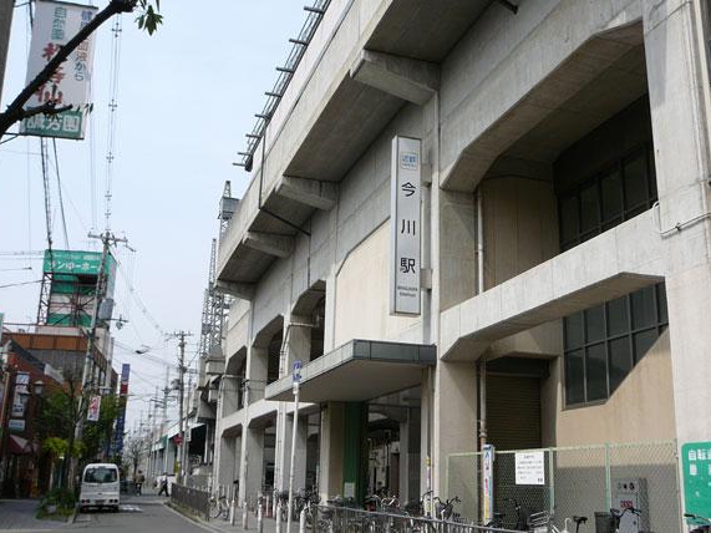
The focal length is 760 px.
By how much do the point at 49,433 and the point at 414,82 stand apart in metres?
45.4

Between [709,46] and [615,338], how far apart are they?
831 cm

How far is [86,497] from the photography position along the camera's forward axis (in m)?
34.2

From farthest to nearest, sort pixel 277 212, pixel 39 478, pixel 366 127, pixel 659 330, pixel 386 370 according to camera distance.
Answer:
pixel 39 478, pixel 277 212, pixel 366 127, pixel 386 370, pixel 659 330

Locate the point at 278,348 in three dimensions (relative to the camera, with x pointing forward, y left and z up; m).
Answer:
(42.16, 4.26, -4.50)

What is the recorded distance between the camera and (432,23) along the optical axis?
17.8m

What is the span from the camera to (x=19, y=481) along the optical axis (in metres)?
51.4

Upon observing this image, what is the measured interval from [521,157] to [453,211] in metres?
2.64

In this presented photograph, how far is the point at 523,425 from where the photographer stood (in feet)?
62.5

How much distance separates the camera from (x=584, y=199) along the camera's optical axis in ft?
61.3

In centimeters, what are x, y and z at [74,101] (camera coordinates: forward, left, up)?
(939, 345, 202)

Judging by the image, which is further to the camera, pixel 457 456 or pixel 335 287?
pixel 335 287

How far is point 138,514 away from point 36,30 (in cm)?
2871

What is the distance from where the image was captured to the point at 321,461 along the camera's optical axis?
26900 mm

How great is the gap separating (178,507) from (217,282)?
451 inches

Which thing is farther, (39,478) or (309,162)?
(39,478)

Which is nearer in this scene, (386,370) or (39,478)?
(386,370)

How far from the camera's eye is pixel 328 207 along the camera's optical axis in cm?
2751

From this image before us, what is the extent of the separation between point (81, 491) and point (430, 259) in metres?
23.4

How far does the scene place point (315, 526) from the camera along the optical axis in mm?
17476

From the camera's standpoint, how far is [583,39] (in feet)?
43.2

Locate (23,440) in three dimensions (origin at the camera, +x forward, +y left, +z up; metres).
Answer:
(49.44, 21.45, -11.21)

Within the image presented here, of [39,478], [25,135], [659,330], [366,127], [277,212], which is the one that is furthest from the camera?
[39,478]
